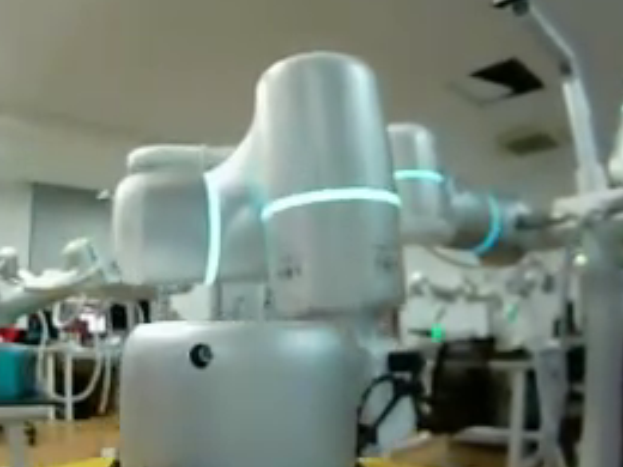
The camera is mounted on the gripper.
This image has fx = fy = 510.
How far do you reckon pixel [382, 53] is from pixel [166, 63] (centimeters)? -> 136.7 centimeters
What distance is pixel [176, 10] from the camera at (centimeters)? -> 249.1 centimeters
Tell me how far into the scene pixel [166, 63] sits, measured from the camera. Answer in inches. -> 119.4 inches
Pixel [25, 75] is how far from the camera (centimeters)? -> 291.5 centimeters
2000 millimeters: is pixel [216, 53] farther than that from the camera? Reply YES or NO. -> YES
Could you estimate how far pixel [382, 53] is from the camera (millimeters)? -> 3029 millimeters
